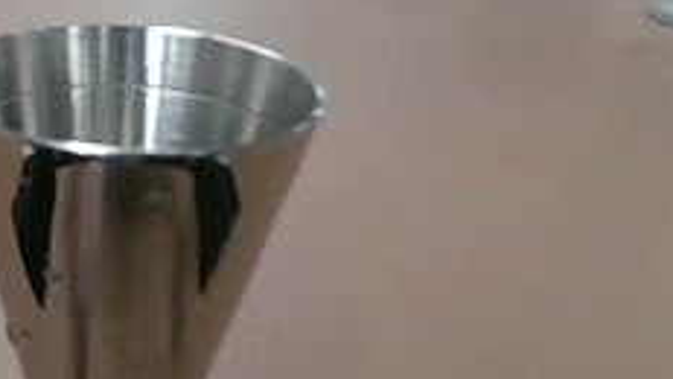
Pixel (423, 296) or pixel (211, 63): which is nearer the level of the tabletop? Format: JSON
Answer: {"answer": "pixel (423, 296)"}
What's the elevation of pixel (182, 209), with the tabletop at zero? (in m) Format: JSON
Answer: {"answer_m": 0.104}
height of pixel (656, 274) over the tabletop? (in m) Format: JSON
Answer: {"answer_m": 0.000}
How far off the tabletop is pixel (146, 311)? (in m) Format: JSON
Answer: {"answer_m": 0.089}
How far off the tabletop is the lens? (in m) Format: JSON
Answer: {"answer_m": 0.159}
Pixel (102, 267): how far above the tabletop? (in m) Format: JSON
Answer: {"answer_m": 0.095}
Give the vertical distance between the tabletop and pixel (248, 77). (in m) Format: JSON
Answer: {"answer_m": 0.112}
